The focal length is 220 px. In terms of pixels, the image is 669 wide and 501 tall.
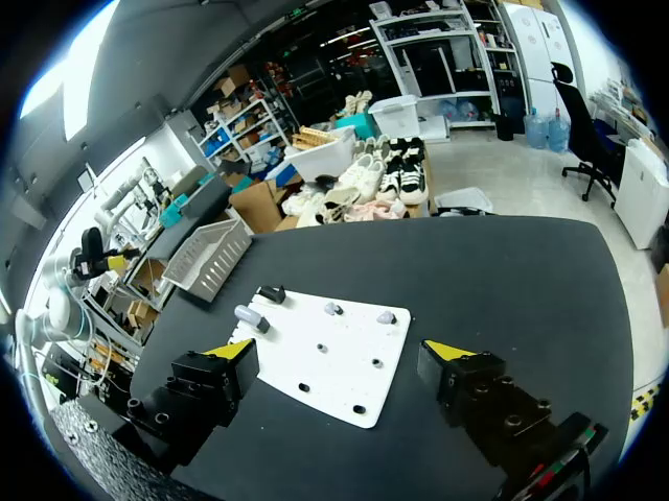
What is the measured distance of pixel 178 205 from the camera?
165.2 centimetres

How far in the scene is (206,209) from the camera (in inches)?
50.14

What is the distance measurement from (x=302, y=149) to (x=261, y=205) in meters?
0.56

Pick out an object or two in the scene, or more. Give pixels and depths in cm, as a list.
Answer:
- case [249, 316]: 31.7 cm

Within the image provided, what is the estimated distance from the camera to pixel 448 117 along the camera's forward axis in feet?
7.08

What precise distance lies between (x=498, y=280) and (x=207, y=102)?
5.41 meters

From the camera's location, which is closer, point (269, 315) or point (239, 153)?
point (269, 315)

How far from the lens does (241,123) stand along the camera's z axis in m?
2.96

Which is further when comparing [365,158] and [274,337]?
[365,158]

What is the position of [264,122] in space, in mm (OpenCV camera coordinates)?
(-1248, -2352, 3025)

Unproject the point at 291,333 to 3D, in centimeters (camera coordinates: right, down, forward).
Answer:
(-7.4, 11.0, 32.3)

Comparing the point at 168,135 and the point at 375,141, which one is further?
the point at 168,135

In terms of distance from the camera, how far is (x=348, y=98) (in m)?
1.22

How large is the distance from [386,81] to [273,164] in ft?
7.36

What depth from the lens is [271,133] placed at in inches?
123.00

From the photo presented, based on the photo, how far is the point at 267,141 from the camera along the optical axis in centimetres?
327.5

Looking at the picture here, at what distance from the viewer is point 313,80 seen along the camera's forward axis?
275.3 centimetres

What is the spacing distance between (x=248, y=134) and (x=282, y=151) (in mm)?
869
